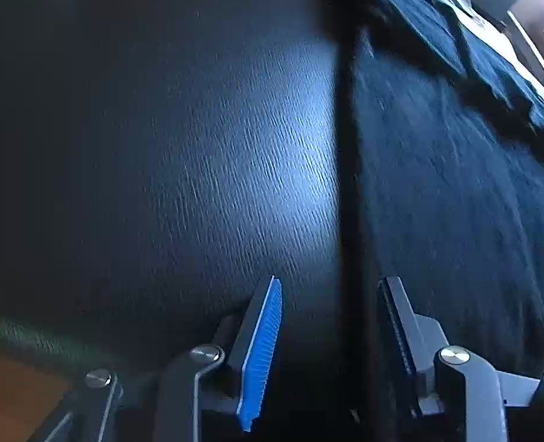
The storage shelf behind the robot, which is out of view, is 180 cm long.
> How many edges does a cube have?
Twelve
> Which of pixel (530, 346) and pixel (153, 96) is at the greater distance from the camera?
pixel (530, 346)
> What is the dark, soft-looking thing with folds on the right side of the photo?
A piece of dark fabric
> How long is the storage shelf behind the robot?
The storage shelf is 180 cm long.
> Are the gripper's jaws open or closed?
Open
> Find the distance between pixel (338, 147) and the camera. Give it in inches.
7.1 in
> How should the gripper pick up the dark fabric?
Pinch a fold or edge and lift gently
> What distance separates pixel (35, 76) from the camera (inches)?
4.8 in
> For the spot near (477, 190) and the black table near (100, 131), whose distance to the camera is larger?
the spot near (477, 190)
